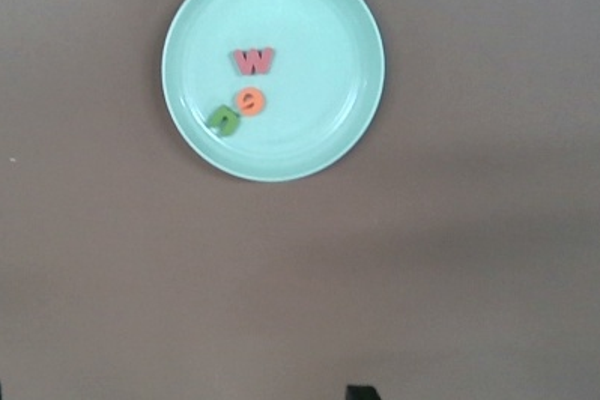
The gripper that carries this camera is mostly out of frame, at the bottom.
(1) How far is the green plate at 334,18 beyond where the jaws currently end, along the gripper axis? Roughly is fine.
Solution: Approximately 15 in.
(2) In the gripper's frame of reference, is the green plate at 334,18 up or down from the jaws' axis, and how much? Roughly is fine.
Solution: Go 7 in up.
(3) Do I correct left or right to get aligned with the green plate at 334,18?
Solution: Right, no doubt.
